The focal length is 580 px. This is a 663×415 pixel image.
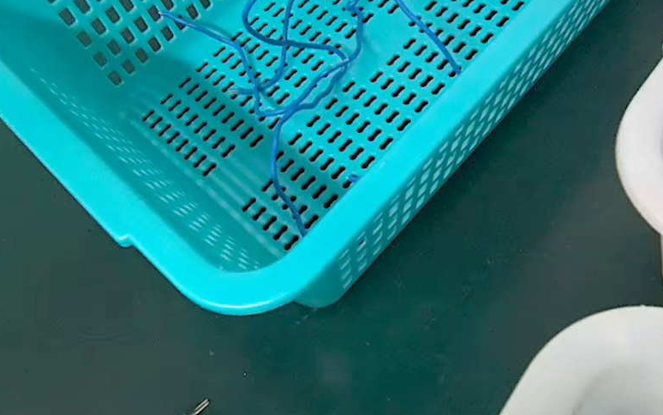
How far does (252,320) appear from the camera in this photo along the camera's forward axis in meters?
0.297

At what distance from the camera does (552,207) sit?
0.291 m

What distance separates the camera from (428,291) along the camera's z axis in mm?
283

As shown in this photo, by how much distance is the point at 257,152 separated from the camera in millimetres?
346

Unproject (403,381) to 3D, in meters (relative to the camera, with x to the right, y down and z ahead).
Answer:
(0.035, 0.077, 0.262)

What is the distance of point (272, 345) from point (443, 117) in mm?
144

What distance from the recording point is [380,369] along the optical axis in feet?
0.879

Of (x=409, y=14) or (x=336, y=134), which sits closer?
(x=336, y=134)

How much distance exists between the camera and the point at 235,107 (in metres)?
0.367

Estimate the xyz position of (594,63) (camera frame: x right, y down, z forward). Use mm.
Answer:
(154, -77, 332)

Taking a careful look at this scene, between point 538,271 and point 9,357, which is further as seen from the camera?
point 9,357

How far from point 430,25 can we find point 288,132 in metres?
0.110

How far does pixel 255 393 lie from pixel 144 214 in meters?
0.109

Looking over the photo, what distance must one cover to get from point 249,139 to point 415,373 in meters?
0.165

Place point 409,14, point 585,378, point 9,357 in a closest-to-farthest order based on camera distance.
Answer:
point 585,378, point 9,357, point 409,14

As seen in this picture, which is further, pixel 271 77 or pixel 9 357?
pixel 271 77

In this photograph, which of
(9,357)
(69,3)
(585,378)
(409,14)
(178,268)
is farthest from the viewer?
(409,14)

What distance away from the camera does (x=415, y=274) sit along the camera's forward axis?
0.289 meters

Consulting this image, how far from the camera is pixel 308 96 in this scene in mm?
359

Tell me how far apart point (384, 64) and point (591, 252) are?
16.2 cm

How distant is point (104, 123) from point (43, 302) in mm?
98

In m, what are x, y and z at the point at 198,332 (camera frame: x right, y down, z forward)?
(-0.067, 0.061, 0.300)

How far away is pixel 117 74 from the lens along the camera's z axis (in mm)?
371
